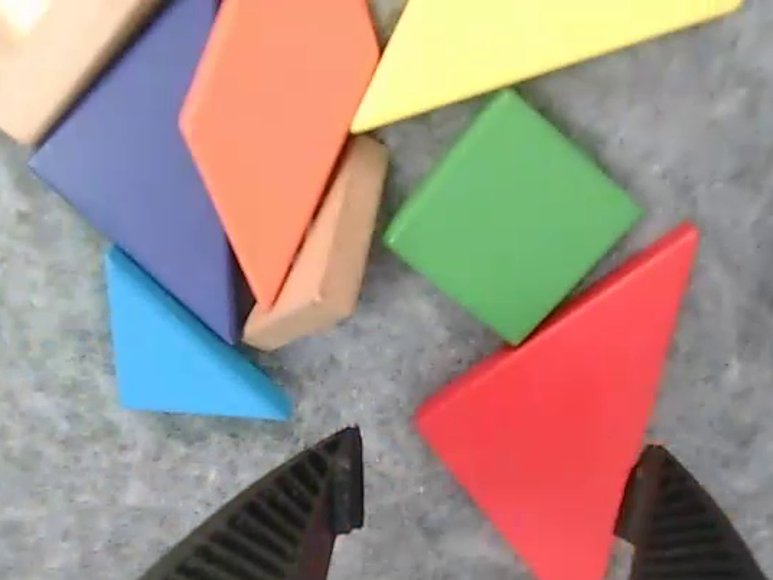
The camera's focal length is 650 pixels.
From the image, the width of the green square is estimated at 3.7 cm.
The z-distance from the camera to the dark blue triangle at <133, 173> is 12.0 cm.
